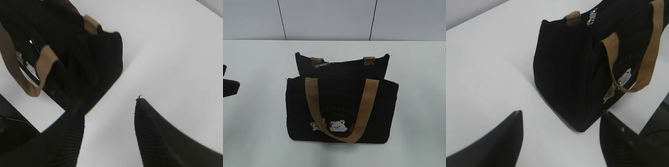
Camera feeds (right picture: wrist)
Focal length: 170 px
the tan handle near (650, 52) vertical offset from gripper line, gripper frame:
0.8 in up
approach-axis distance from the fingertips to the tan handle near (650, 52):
5.7 in
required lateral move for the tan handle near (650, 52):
right
